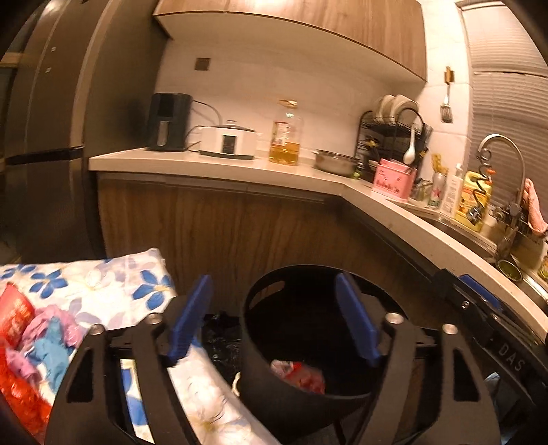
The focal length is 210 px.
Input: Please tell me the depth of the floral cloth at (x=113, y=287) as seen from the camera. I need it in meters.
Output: About 0.281 metres from the camera.
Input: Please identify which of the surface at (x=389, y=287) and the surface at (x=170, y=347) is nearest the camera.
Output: That's the surface at (x=170, y=347).
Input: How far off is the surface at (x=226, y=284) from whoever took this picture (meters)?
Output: I'd estimate 0.858 metres.
